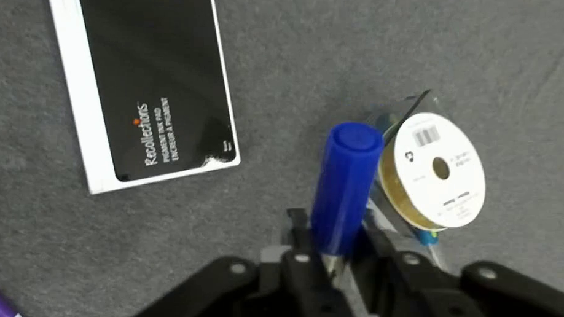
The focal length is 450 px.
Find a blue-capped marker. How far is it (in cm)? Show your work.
Location: (354, 142)
Opposite edges: (318, 185), (367, 199)
Size in pixels = sqrt((367 - 318)^2 + (199 - 185)^2) = 51 px
Real size ≈ 1.6 cm
Distance from the camera = focal length * real size / size in pixels = 450 * 1.6 / 51 = 14.1 cm
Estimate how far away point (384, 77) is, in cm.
46.2
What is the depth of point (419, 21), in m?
0.479
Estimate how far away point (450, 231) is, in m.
0.523
